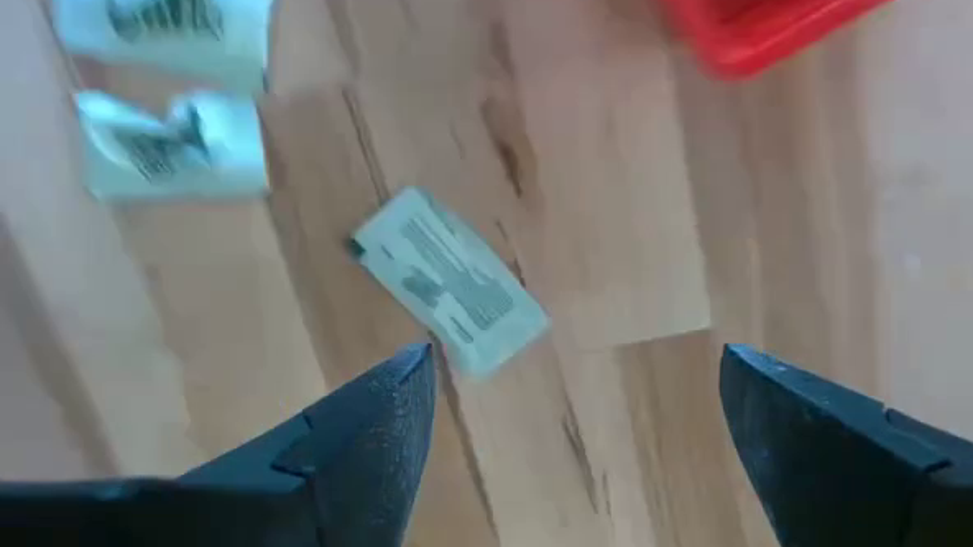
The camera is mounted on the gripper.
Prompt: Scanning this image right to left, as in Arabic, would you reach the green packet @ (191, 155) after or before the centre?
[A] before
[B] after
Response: [B]

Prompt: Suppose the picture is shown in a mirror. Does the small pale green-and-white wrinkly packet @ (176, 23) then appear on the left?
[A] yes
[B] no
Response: [B]

